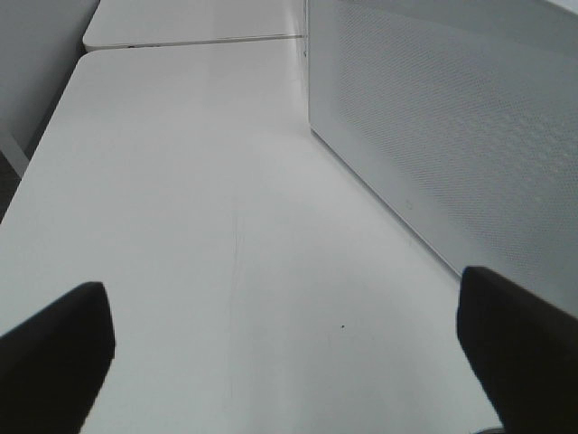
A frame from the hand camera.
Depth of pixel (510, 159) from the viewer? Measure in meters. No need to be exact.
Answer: 0.30 m
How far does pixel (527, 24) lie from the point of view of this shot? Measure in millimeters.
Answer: 251 mm
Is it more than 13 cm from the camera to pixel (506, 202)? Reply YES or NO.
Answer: YES
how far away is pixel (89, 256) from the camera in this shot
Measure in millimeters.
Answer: 444 mm
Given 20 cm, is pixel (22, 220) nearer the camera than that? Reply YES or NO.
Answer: NO
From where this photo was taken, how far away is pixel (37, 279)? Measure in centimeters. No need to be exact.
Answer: 43 cm
